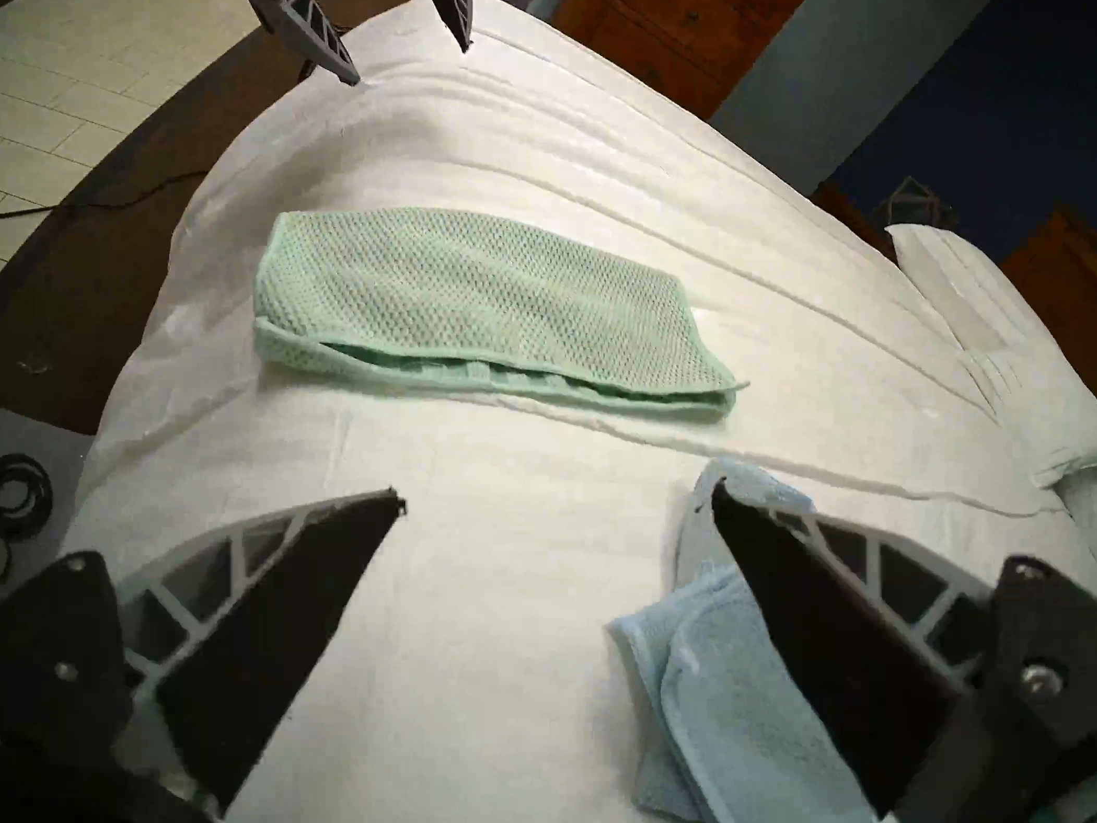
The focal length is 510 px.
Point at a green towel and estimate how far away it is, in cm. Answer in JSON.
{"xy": [380, 297], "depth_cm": 24.6}
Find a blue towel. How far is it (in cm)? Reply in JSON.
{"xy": [743, 758], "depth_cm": 15.4}
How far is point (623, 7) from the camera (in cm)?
152.1
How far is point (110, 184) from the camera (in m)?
1.053
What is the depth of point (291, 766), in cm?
12.1
